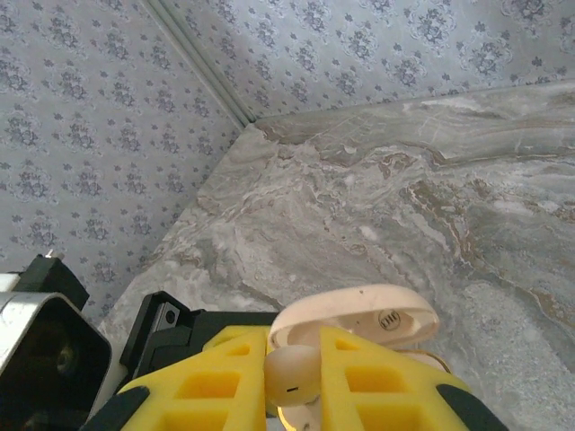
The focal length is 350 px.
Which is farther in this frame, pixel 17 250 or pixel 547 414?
pixel 17 250

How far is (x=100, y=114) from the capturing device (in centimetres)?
65.3

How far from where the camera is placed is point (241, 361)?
0.241 ft

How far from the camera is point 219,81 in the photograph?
80.7 cm

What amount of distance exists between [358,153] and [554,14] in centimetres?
28.4

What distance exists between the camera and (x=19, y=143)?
57.0 centimetres

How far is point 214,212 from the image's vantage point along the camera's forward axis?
2.196ft

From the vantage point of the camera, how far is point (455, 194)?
16.15 inches

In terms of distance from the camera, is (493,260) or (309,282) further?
(309,282)

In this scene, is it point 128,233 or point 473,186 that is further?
point 128,233

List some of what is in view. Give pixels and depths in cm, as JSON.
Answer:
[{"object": "open case", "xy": [368, 319], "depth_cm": 10.6}]

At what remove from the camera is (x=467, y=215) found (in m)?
0.386

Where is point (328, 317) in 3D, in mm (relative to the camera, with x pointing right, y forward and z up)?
(12, 105, -30)

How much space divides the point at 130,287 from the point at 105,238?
0.112m

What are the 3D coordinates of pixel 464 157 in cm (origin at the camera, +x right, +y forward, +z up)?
(22.0, 43.9, 7.3)

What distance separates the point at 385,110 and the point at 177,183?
46.5 cm

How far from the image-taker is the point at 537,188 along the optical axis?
1.191 ft

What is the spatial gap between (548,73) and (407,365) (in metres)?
0.544
